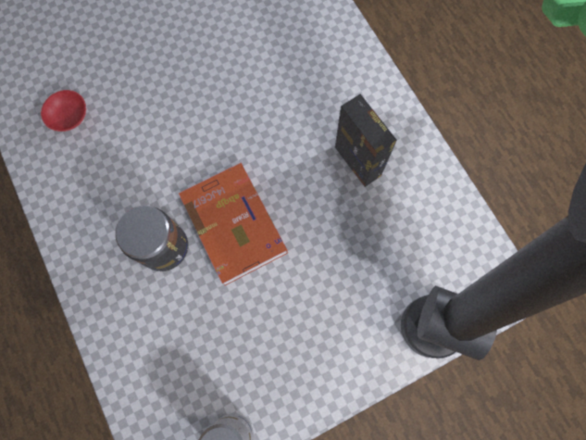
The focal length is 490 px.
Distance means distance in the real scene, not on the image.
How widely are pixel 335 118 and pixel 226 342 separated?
17.46 inches

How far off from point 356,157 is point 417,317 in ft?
0.901

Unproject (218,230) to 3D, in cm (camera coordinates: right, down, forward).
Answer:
(-12.7, 1.7, 83.2)

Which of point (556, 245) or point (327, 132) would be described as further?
point (327, 132)

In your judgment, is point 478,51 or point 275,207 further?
point 478,51

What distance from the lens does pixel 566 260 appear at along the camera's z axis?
0.366m

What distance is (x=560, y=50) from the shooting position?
65.49 inches

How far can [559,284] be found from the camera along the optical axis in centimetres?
39.0

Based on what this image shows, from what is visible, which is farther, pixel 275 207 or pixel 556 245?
pixel 275 207

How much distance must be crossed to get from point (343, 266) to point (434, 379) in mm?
754

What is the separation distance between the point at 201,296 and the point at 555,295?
569 millimetres

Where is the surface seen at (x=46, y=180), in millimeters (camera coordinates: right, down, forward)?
(-447, -72, 893)

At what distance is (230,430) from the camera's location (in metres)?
0.664

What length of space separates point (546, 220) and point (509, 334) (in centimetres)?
37.4

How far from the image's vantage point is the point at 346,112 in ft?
2.414

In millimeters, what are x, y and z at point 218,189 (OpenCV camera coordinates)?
(-128, -53, 851)

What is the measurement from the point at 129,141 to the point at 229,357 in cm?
43.1

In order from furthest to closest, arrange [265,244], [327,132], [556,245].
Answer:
[327,132], [265,244], [556,245]

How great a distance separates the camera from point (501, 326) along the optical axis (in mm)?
535

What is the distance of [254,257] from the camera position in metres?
0.819

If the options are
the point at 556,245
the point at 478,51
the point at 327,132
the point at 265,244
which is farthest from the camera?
the point at 478,51

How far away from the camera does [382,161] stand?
2.581ft

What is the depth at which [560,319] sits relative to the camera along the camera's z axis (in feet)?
4.730
